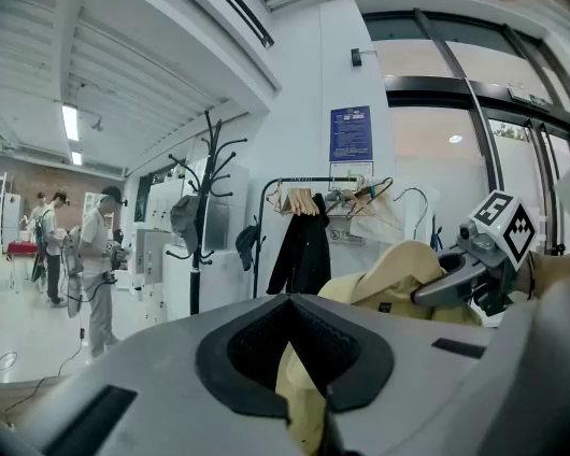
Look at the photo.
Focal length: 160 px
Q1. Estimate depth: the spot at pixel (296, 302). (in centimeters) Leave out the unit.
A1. 10.1

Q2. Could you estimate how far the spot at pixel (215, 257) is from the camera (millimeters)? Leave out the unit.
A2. 1032

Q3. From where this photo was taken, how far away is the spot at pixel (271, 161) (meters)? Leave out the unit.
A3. 1.318

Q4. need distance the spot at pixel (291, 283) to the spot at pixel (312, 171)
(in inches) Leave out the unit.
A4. 31.3

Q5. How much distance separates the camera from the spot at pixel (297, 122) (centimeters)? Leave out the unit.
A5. 122.7

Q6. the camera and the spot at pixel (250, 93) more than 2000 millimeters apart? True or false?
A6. False.

